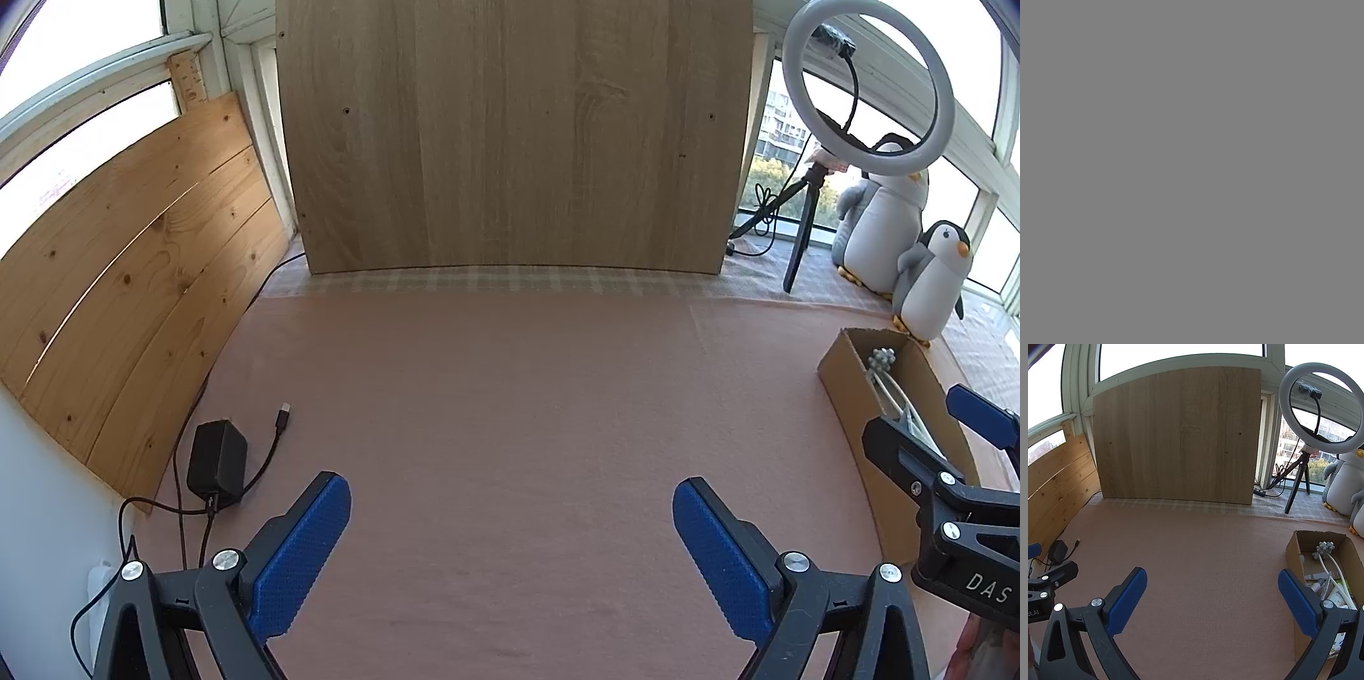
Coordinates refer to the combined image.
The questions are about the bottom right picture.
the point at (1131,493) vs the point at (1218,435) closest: The point at (1218,435)
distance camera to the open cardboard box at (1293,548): 10.4 in
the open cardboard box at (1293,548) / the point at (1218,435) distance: 13.0 in
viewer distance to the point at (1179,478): 18.9 in
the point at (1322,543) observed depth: 9.9 in
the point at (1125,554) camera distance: 14.0 in
